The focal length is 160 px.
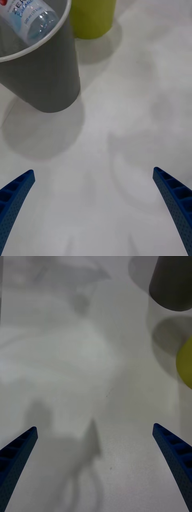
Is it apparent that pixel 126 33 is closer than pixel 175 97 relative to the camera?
No

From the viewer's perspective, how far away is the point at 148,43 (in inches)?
18.53

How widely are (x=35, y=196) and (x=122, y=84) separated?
1.188 feet

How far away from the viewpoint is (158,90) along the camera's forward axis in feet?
1.384

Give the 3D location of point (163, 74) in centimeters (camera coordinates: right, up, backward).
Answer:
(18.9, 15.1, -43.5)

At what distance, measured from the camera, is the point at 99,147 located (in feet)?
1.283

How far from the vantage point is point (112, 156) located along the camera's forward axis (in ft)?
1.254

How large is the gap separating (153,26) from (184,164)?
0.425m

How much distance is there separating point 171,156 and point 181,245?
18.1 centimetres

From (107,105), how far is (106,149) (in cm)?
11.8

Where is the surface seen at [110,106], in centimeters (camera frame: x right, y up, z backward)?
(4.1, 5.9, -42.1)

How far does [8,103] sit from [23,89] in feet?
0.664

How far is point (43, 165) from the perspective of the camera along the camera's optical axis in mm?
391

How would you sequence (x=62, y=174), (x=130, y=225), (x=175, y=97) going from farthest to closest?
(x=175, y=97) > (x=62, y=174) > (x=130, y=225)

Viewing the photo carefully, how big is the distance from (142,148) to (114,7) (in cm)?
41.0

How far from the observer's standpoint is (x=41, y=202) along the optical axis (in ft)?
1.200

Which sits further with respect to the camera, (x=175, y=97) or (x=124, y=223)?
(x=175, y=97)

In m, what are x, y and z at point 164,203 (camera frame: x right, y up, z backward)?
(0.151, -0.164, -0.340)

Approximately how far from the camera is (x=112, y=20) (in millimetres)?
509

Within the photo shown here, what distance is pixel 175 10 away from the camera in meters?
0.496

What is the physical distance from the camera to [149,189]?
0.352m

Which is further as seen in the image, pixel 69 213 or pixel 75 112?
pixel 75 112

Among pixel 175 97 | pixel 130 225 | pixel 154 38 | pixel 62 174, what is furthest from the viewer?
pixel 154 38
